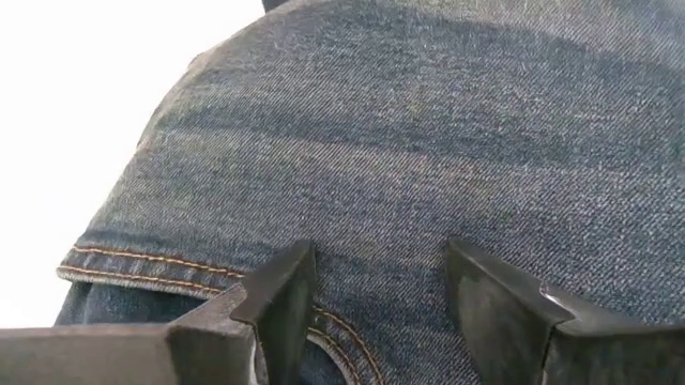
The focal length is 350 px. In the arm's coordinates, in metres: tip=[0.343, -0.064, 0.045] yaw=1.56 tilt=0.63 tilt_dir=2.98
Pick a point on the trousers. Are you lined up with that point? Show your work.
Trousers: pixel (386, 126)
Going straight down, the gripper lands at: (377, 256)
Gap right in the image: about 0.005 m
Gap up in the image: about 0.047 m
Image right, in the arm's axes = (cos(yaw), sin(yaw)) = (cos(1.56), sin(1.56)) = (0.011, 1.000)
Image up, in the arm's axes = (-sin(yaw), cos(yaw)) = (-1.000, 0.011)
Move = gap right * image right + gap up * image up = 0.005 * (0.011, 1.000) + 0.047 * (-1.000, 0.011) = (-0.047, 0.006) m
Target = tip + move = (0.343, -0.064) + (-0.047, 0.006) = (0.296, -0.058) m
Length of the move = sqrt((-0.047)^2 + 0.006^2) = 0.047 m
Lined up (within 0.02 m)? 0.047 >= 0.02, so no
